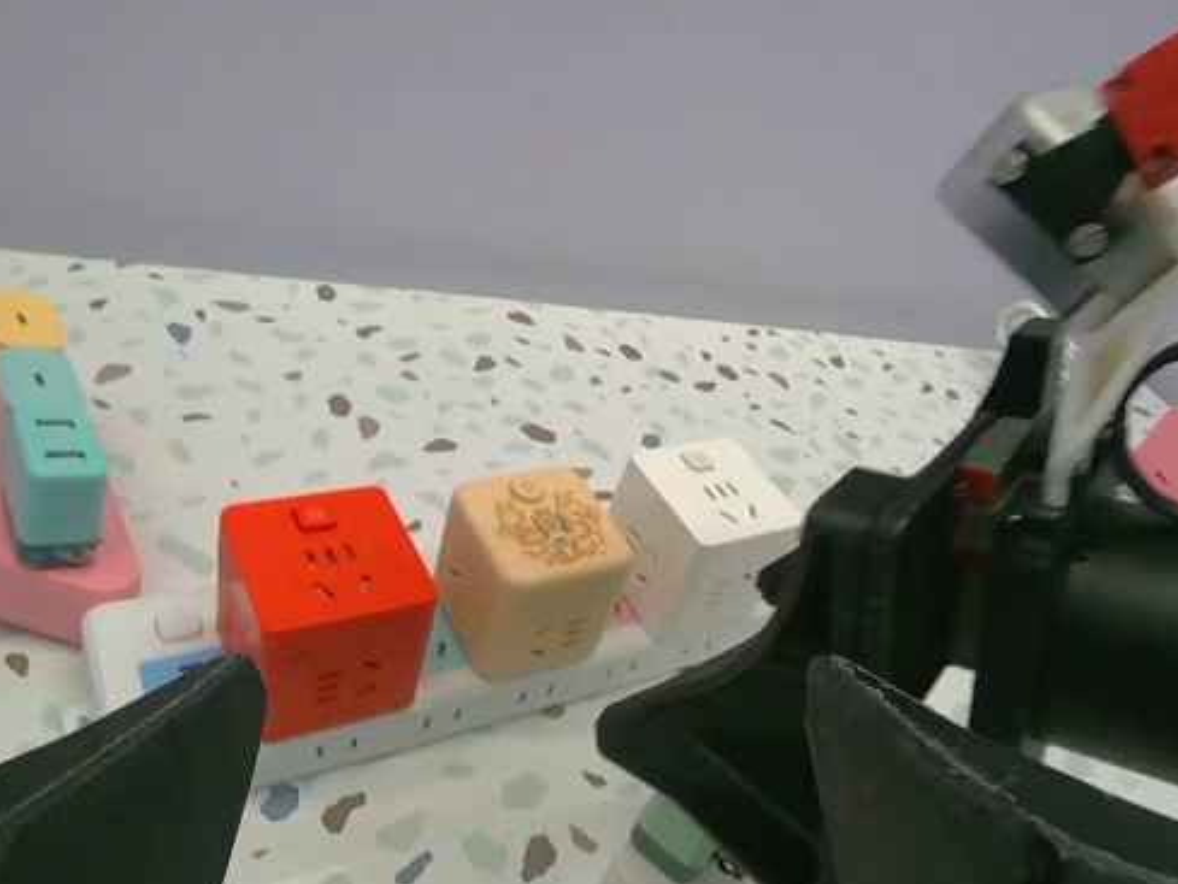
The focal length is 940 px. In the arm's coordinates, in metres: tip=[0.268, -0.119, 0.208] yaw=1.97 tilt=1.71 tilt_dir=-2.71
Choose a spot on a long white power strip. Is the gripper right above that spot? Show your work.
Long white power strip: pixel (143, 641)
Going straight down, the gripper lands: below the picture
Error right in the picture ≈ -0.111 m
Error up in the picture ≈ 0.131 m
Picture right, in the arm's axes = (cos(yaw), sin(yaw)) = (cos(1.97), sin(1.97)) = (-0.389, 0.921)
Picture up, in the arm's axes = (-sin(yaw), cos(yaw)) = (-0.921, -0.389)
Move = error right * picture right + error up * picture up = -0.111 * (-0.389, 0.921) + 0.131 * (-0.921, -0.389) = (-0.077, -0.153) m
Target = tip + move = (0.268, -0.119) + (-0.077, -0.153) = (0.191, -0.272) m
Distance to move = sqrt((-0.077)^2 + (-0.153)^2) = 0.171 m
Lined up (within 0.02 m)? 0.171 >= 0.02, so no
